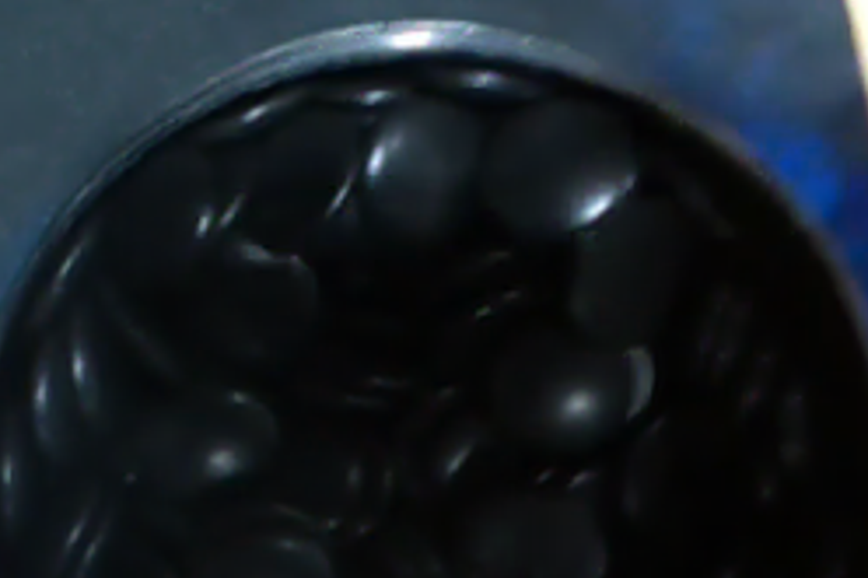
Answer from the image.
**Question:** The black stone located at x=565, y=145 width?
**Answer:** It's about 2.1 cm across.

